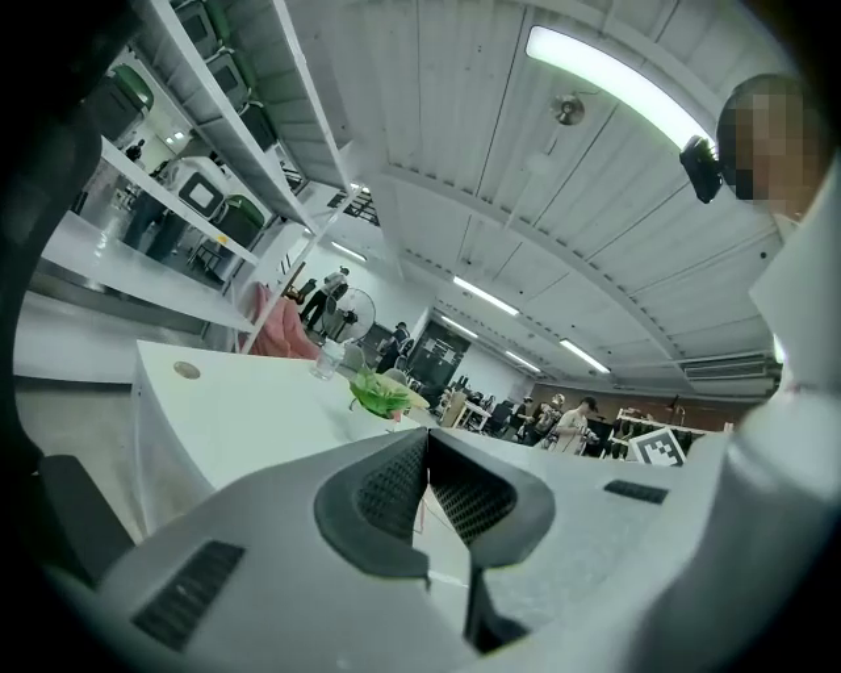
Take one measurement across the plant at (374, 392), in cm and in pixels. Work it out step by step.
Real span ≈ 15.5 cm
Edge pixels: (351, 381), (405, 408)
Apparent span = √((405 − 351)² + (408 − 381)²) = 60 px
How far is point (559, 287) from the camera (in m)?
2.485
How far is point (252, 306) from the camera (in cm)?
141.0
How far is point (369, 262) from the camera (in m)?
4.935
